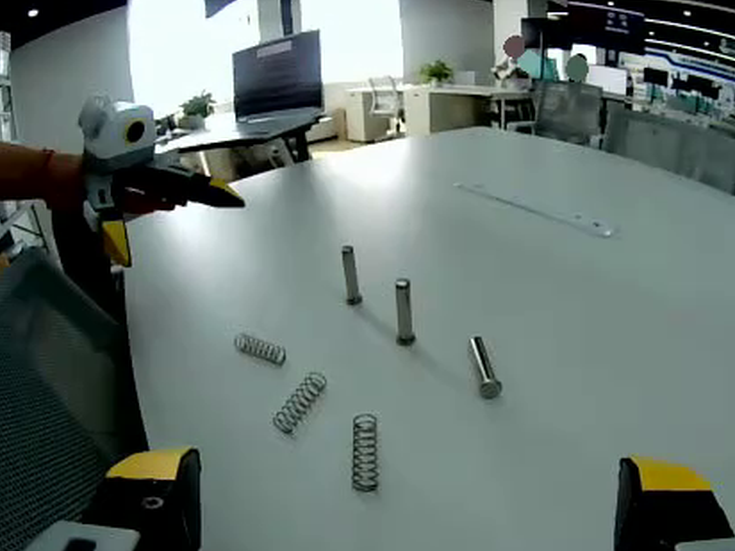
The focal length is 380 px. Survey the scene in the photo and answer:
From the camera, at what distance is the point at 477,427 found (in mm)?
233

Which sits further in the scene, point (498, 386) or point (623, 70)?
point (623, 70)

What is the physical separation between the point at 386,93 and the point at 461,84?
109.8cm

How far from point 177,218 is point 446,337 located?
59.3cm

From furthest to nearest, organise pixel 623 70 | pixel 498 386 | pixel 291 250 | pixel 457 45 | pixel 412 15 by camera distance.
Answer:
pixel 457 45, pixel 412 15, pixel 623 70, pixel 291 250, pixel 498 386

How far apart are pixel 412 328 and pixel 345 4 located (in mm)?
5194

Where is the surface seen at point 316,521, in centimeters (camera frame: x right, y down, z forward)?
(-3.2, 14.2, 18.5)

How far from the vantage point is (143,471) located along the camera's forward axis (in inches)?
3.31

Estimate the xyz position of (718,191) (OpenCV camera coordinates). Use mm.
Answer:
(877, -221, 632)

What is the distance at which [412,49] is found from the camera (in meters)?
4.758

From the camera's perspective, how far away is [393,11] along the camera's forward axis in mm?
4391

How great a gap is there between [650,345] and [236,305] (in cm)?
41.4

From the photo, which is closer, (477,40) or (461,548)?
(461,548)

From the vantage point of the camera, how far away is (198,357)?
1.054 ft

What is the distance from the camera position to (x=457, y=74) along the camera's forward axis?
4.471m

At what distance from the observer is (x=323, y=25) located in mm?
4044

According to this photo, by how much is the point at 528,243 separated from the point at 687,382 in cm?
27.2

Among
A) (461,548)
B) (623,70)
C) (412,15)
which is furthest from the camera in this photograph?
(412,15)

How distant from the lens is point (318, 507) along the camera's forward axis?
0.635ft

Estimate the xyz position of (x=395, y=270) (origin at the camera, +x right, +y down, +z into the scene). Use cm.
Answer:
(3.1, -0.6, 42.2)

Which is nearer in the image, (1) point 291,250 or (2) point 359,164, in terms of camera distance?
(1) point 291,250

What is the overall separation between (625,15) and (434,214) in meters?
2.777

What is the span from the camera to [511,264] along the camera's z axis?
41.1cm
